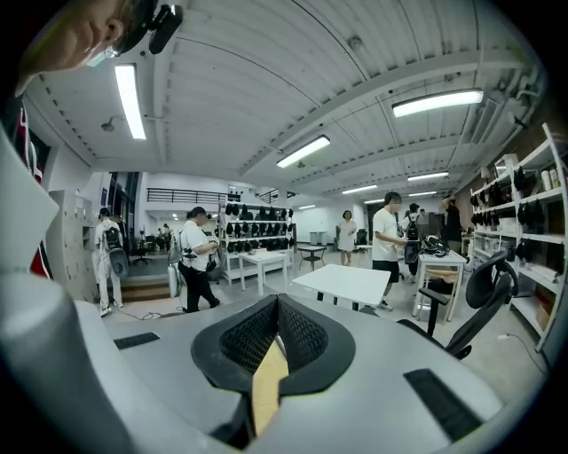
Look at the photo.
- How far away does the spot at pixel (374, 201) sit from the point where this was shot? No need to be exact.
- approximately 16 feet
- how far apart the spot at pixel (238, 261) and the spot at pixel (256, 217)
No need to be exact.
- approximately 4 feet
- Does the spot at pixel (313, 296) or the spot at pixel (250, 276) sit farther from the camera?
- the spot at pixel (250, 276)
- how far past the spot at pixel (297, 143) is the spot at pixel (238, 261), depth-wise
No need to be exact.
- approximately 3 feet
- Give me the depth of the spot at pixel (256, 217). No need to be exact.
- approximately 11 feet
- What distance is the spot at pixel (322, 205) from the camera at? No need to be exact.
- approximately 18 feet
